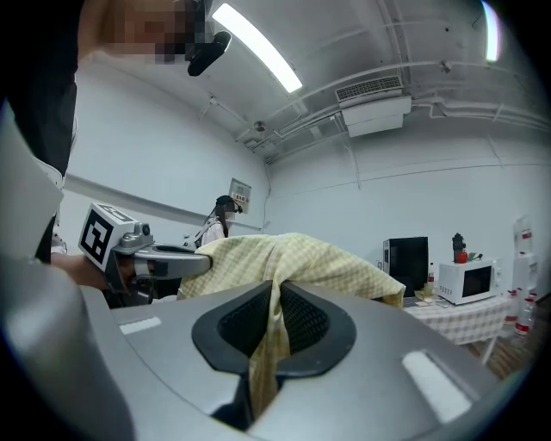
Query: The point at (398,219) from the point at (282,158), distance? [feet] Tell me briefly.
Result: Around 8.2 feet, point to point.
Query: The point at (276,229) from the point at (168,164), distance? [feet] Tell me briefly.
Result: Around 6.9 feet, point to point.
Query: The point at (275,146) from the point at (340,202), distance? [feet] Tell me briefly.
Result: Around 5.7 feet, point to point.
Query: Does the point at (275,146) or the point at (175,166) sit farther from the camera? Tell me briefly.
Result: The point at (275,146) is deeper.
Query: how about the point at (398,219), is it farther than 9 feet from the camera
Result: No.
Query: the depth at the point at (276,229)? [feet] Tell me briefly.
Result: I'd estimate 8.4 feet.
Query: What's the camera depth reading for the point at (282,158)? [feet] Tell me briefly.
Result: Depth: 9.3 feet.
